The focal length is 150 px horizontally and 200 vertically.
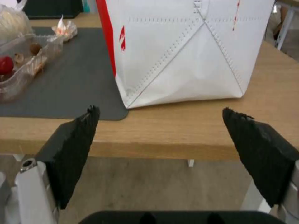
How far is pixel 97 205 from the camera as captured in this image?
34.81 inches

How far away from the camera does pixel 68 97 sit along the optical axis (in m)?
0.268

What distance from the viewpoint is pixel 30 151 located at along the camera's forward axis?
0.701ft

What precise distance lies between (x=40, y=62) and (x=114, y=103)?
0.202 meters

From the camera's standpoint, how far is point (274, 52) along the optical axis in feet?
1.324

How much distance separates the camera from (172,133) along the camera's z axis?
21.4cm

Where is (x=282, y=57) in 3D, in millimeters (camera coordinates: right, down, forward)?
(338, -104, 381)

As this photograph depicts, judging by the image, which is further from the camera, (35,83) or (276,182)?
(35,83)

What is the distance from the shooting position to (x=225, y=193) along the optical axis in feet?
3.170

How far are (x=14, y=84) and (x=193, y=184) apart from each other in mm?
989

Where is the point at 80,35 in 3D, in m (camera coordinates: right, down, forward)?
(-0.220, -0.183, 0.482)

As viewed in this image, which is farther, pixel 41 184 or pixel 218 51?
pixel 218 51

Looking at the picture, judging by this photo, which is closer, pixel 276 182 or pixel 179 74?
pixel 276 182

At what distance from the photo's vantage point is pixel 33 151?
21.3cm

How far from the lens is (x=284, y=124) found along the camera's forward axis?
0.759 feet

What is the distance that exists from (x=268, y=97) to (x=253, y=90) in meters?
0.025

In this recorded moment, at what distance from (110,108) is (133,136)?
63 millimetres
